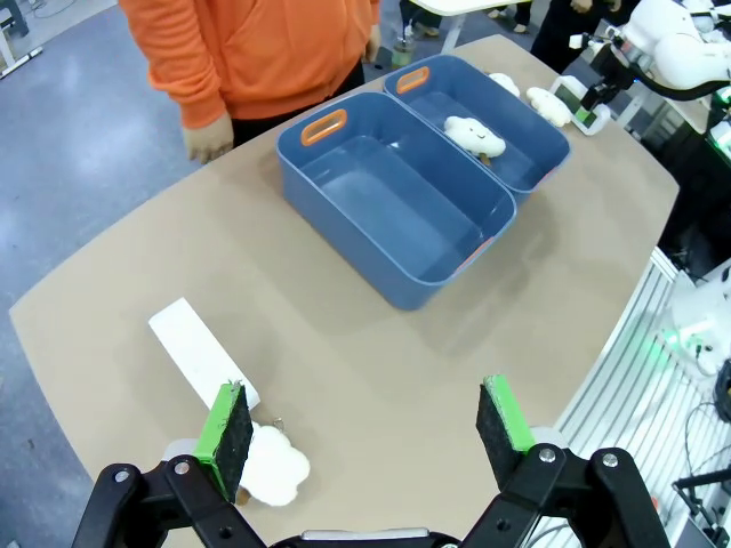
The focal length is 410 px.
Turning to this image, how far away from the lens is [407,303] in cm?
48.9

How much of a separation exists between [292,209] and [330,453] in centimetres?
32.0

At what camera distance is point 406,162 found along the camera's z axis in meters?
0.61

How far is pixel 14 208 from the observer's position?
4.255ft

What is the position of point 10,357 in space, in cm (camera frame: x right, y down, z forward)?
(-127.5, 28.0, 107.6)

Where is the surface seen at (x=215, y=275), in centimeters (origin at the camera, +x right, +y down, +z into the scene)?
(-18.7, -0.6, 49.5)

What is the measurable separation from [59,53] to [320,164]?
8.066 ft

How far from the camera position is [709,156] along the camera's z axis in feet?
4.36

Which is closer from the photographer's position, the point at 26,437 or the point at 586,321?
the point at 586,321

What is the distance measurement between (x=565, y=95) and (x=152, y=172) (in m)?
1.47

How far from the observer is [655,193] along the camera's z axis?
0.73 metres

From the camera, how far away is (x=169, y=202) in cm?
52.9

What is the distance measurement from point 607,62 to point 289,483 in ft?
2.86

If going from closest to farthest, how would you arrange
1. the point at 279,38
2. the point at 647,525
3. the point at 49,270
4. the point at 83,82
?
1. the point at 647,525
2. the point at 279,38
3. the point at 49,270
4. the point at 83,82

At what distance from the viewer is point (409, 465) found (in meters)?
0.44

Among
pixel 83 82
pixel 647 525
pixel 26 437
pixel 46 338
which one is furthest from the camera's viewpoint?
pixel 83 82

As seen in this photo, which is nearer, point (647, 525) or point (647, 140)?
point (647, 525)

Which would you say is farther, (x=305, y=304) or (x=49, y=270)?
(x=49, y=270)

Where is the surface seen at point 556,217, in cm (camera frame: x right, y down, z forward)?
(32.0, -10.5, 63.7)

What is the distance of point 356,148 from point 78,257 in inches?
17.26

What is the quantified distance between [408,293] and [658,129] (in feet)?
9.64

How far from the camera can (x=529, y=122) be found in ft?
2.06

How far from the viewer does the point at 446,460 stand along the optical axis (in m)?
0.44
